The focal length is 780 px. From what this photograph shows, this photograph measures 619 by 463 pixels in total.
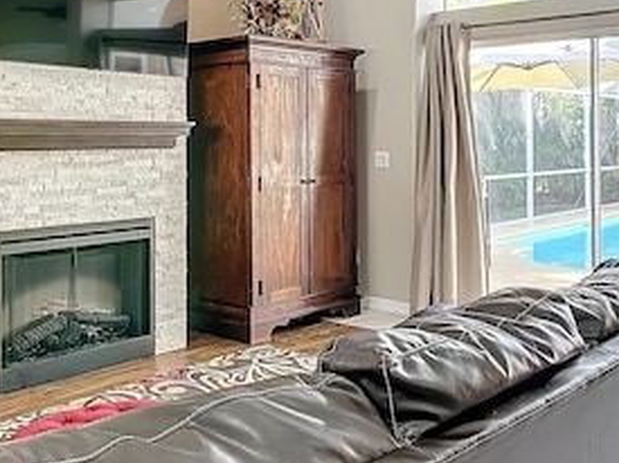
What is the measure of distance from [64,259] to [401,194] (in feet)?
8.40

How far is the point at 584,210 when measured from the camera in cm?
528

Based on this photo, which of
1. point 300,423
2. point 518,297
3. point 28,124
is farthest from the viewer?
point 28,124

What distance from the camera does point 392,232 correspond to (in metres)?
5.92

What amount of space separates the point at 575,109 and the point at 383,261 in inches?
71.2

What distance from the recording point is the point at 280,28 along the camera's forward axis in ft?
17.2

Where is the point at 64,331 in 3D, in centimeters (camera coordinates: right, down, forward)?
(-138, 55, 448)

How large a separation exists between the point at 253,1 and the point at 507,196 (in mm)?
2315

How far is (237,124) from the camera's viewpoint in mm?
5070

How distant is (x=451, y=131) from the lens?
17.8ft

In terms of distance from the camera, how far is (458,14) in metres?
5.50

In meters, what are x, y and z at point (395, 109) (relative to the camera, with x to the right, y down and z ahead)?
(0.65, -0.94, 5.81)

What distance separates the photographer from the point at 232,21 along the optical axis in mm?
5654

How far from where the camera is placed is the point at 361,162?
239 inches

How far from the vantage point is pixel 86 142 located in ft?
14.0

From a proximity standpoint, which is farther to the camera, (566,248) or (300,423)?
(566,248)

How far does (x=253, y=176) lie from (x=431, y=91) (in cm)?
148

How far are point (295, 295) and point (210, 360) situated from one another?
934mm

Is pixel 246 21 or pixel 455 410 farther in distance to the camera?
pixel 246 21

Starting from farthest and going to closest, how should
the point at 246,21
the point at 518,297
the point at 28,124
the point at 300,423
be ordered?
the point at 246,21
the point at 28,124
the point at 518,297
the point at 300,423

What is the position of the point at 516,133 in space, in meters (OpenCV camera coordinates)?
(1.51, -0.72, 5.58)

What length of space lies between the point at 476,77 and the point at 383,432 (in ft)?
16.2
